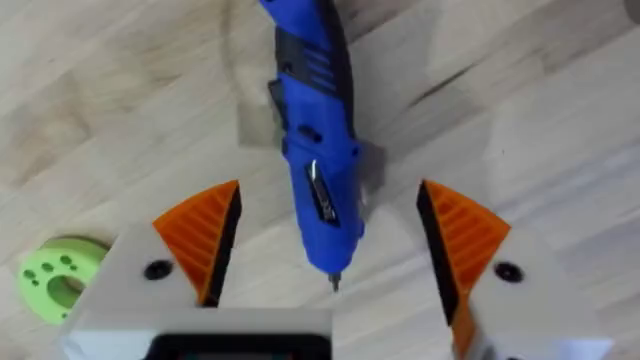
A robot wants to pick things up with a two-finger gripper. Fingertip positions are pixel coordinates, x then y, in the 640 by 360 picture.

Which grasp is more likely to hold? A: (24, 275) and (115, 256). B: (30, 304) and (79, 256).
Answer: A

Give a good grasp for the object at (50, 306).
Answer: [[24, 244], [81, 285]]

